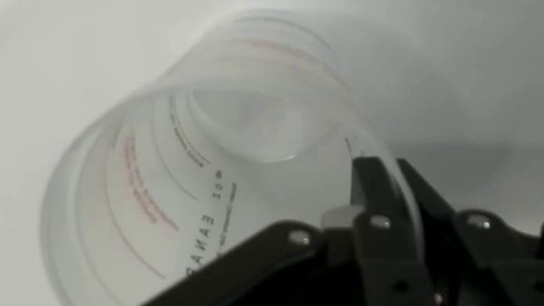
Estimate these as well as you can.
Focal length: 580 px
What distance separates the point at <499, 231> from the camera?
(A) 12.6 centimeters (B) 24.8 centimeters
A
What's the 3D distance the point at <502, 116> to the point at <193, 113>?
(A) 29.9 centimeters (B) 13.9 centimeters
B
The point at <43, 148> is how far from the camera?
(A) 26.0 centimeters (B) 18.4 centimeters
A
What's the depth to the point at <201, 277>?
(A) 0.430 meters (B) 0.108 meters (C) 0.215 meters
B
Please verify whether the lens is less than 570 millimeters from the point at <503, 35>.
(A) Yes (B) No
A
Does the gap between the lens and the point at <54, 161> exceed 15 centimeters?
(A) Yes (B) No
A
